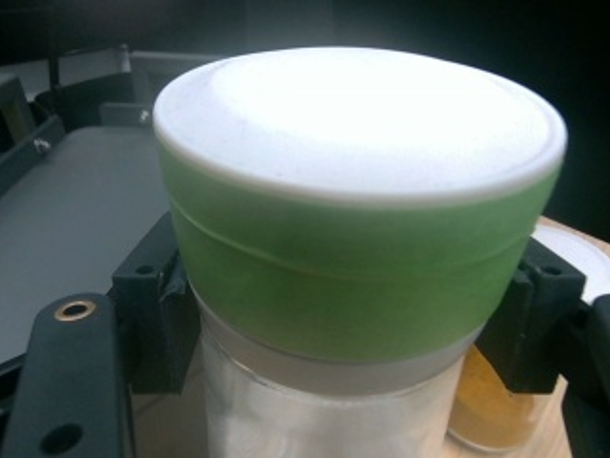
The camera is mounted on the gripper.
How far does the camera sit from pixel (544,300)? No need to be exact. 76 mm
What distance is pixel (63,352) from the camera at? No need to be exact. 59 mm
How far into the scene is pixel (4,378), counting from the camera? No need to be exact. 64 mm
